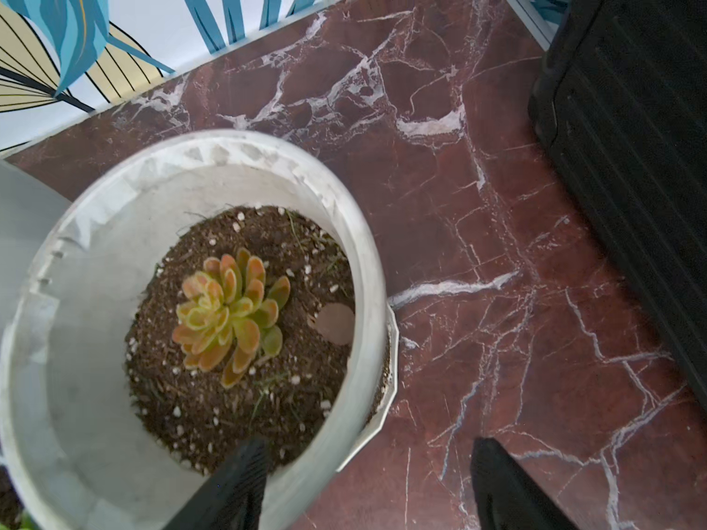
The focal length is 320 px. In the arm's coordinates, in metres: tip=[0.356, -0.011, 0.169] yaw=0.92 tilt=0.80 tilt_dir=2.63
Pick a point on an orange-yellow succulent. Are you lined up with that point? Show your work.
Orange-yellow succulent: pixel (229, 319)
Spot straight below the gripper: (396, 415)
Offset right in the image ≈ -0.075 m
Offset up in the image ≈ 0.047 m
Image right, in the arm's axes = (cos(yaw), sin(yaw)) = (cos(0.92), sin(0.92)) = (0.606, 0.796)
Image up, in the arm's axes = (-sin(yaw), cos(yaw)) = (-0.796, 0.606)
Move = offset right × image right + offset up × image up = -0.075 × (0.606, 0.796) + 0.047 × (-0.796, 0.606) = (-0.083, -0.031) m
Goal = tip + move = (0.356, -0.011) + (-0.083, -0.031) = (0.273, -0.042) m
Distance to move = √((-0.083)² + (-0.031)²) = 0.089 m
Lined up (within 0.02 m)? 0.089 ≥ 0.02, so no
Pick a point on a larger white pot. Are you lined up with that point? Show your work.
Larger white pot: pixel (71, 339)
Spot straight below the gripper: (396, 415)
Offset right in the image ≈ -0.151 m
Offset up in the image ≈ 0.037 m
Image right, in the arm's axes = (cos(yaw), sin(yaw)) = (cos(0.92), sin(0.92)) = (0.606, 0.796)
Image up, in the arm's axes = (-sin(yaw), cos(yaw)) = (-0.796, 0.606)
Move = offset right × image right + offset up × image up = -0.151 × (0.606, 0.796) + 0.037 × (-0.796, 0.606) = (-0.121, -0.098) m
Goal = tip + move = (0.356, -0.011) + (-0.121, -0.098) = (0.235, -0.109) m
Distance to move = √((-0.121)² + (-0.098)²) = 0.156 m
Lined up (within 0.02 m)? 0.156 ≥ 0.02, so no
